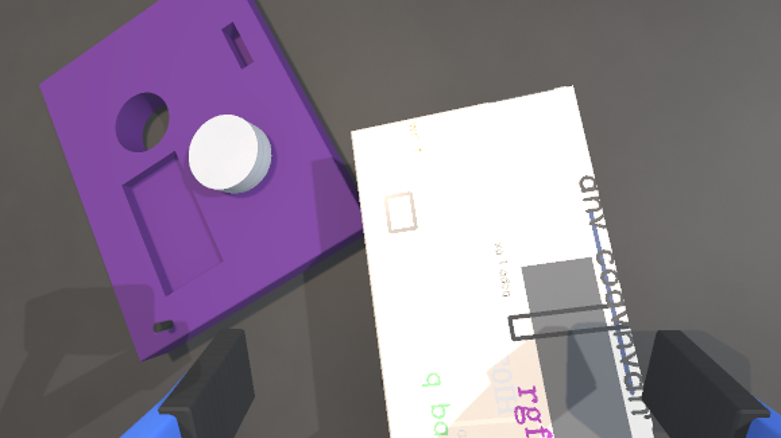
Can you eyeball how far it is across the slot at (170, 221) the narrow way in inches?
1.4in

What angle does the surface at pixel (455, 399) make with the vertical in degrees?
90 deg

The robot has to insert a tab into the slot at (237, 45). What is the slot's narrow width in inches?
0.3in

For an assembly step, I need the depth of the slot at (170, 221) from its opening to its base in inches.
0.2in

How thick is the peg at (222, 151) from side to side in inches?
1.4in

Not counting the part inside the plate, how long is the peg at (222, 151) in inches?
0.5in

